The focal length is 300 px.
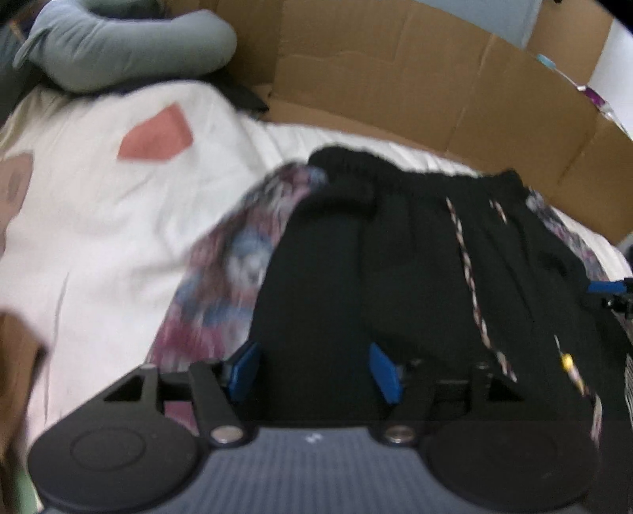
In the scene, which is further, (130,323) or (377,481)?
(130,323)

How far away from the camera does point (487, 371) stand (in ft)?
0.282

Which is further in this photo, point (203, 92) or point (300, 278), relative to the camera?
point (203, 92)

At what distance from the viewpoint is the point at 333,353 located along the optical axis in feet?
0.488

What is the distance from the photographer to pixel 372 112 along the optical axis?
0.383 metres

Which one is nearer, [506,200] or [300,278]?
[300,278]

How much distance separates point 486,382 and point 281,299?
113 millimetres

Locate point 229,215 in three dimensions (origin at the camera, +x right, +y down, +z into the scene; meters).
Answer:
(-0.054, -0.039, 0.181)

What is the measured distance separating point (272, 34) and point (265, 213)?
0.346 metres

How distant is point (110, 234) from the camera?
0.552 feet

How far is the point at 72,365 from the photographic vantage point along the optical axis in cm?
12.4

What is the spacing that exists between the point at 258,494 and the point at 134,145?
0.250 m

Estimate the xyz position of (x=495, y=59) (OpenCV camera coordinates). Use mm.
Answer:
(244, -288, 248)

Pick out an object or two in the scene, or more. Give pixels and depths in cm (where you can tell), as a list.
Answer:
- white bedsheet (130,221): 17.6 cm
- black shorts (415,268): 19.1 cm
- floral patterned cloth (237,257): 17.2 cm
- grey U-shaped pillow (126,51)
- striped drawcord (467,268): 19.9 cm

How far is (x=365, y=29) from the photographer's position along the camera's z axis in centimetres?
28.3

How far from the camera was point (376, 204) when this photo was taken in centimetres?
21.1

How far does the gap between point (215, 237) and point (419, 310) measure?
134 mm

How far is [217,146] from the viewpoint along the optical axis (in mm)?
224
